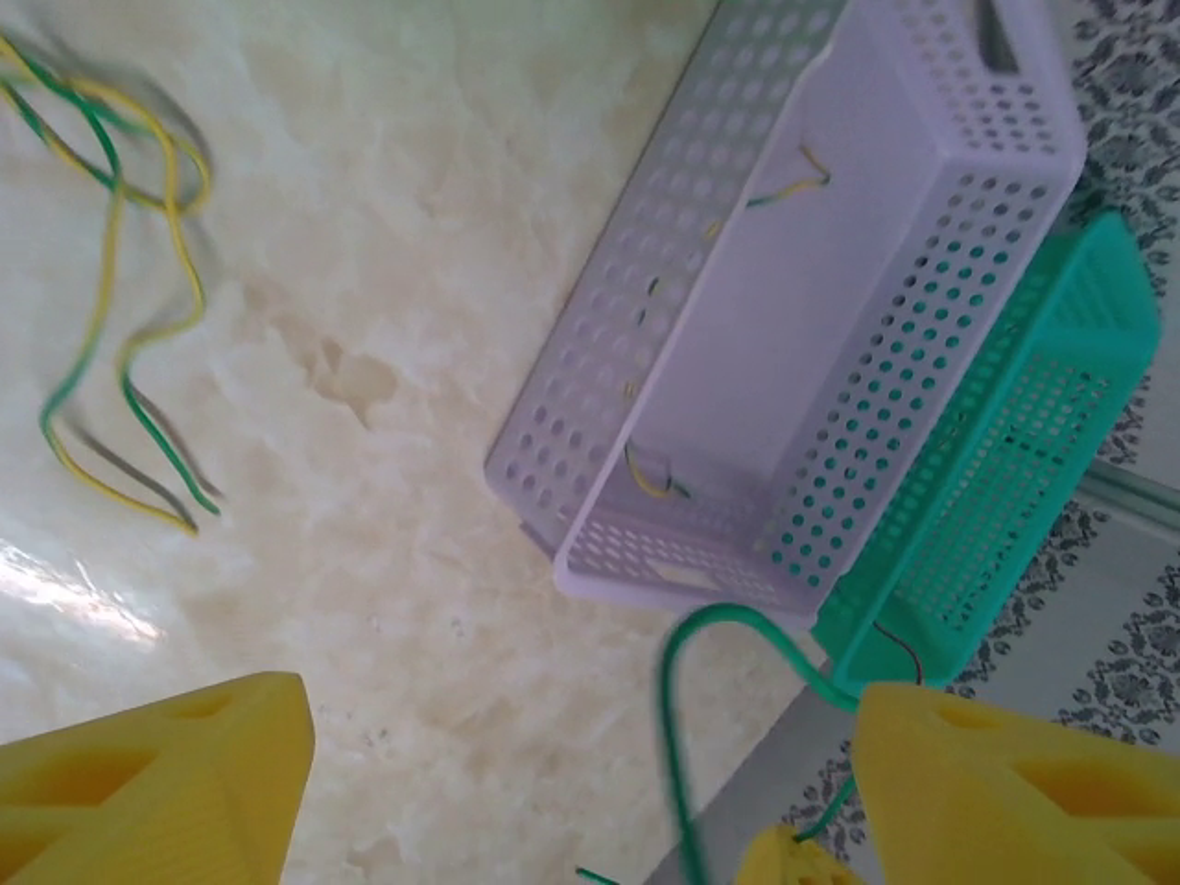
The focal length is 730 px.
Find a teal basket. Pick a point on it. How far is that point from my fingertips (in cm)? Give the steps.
Where the fingertips would meet: pixel (584, 713), depth ≈ 9.4 cm
Teal basket: pixel (1059, 367), depth ≈ 63.4 cm
Forward = object depth - fingertip depth = 63.4 - 9.4 = 54.0 cm
Right of the fingertips ≈ 42.4 cm
Down from the fingertips ≈ -10.6 cm
Straight-line distance = √(forward² + right² + down²) = √(54.0² + 42.4² + (-10.6)²) = 69.5 cm
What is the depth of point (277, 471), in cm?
29.8
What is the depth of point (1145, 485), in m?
0.727
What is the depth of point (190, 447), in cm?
27.3
